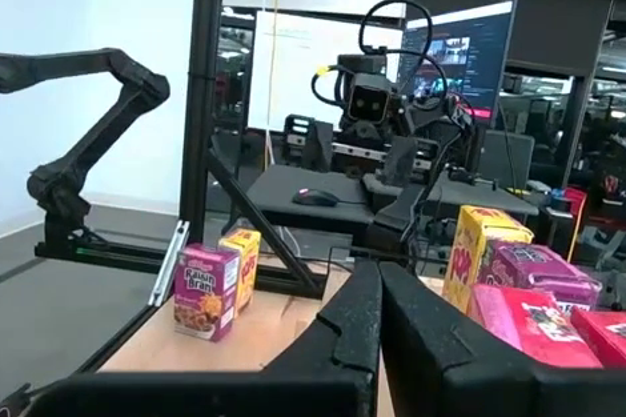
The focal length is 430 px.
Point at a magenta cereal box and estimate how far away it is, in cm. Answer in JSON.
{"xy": [524, 265], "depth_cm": 24.9}
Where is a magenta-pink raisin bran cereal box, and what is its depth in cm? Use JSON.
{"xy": [207, 269], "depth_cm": 58.3}
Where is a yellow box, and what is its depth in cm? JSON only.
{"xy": [485, 224], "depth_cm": 34.5}
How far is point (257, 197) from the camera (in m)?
1.18
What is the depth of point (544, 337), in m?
0.17
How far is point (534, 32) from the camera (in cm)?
345.2
